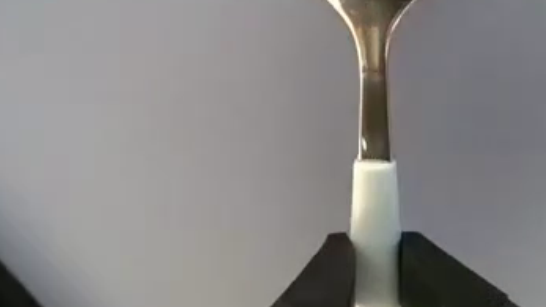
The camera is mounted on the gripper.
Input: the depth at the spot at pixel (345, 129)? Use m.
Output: It's 0.113 m away.
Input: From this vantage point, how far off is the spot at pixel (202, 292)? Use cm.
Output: About 13.9 cm from the camera.
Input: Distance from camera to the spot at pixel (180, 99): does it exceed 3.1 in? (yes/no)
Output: Yes
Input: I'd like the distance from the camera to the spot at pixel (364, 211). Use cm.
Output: Around 10.0 cm.
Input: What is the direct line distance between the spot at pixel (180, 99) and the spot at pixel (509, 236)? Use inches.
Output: I'd say 3.2 in.
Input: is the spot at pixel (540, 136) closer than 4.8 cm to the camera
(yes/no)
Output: No
